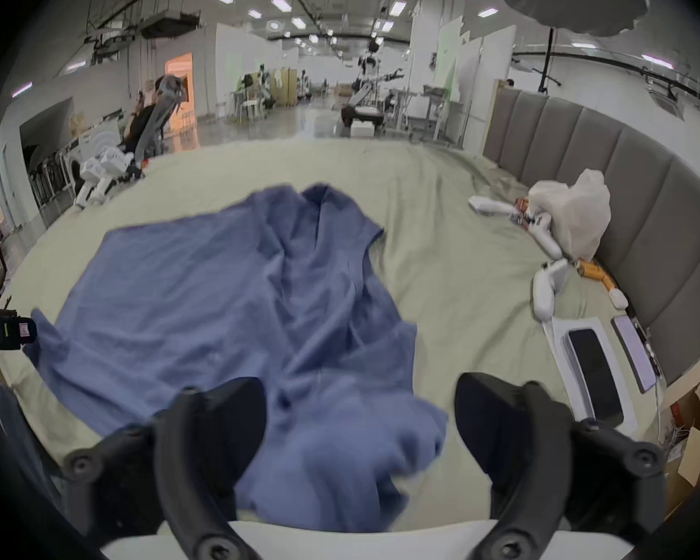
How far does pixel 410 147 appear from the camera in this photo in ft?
2.65

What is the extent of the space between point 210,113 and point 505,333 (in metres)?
7.40

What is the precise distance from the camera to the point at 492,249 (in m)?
0.37

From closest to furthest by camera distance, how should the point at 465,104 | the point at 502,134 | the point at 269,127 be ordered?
the point at 502,134
the point at 465,104
the point at 269,127

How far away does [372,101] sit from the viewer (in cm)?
354.4

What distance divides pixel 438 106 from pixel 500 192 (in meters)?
3.81

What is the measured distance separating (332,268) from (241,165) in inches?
21.20

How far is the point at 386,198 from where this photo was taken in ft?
1.53

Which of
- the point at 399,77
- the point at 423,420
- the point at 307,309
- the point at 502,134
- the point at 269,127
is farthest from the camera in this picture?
the point at 269,127

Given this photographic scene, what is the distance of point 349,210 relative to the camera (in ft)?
1.26

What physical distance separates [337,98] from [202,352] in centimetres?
713.9

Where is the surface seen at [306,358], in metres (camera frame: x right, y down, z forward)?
(-0.043, 0.077, 0.223)

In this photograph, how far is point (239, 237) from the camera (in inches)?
14.06

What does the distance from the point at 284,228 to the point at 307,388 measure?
0.25 metres

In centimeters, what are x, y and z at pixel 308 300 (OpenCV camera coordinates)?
(-4.8, 2.4, 27.5)

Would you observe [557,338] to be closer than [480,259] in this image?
Yes

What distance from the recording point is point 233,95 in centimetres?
443.3

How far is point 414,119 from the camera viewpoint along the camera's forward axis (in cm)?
420.1

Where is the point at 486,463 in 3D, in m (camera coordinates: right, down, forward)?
(0.050, 0.072, 0.062)

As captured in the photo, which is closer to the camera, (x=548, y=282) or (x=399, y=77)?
(x=548, y=282)

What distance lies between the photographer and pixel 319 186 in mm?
398
